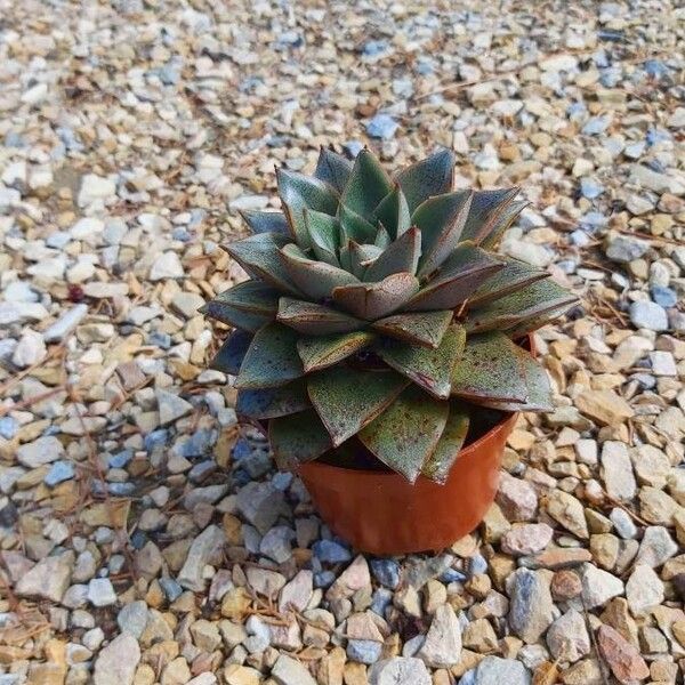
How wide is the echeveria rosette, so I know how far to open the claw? 13.5 cm.
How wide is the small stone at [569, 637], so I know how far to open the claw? 1.8 cm.
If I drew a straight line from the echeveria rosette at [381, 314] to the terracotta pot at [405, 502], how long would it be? 8.7 cm.
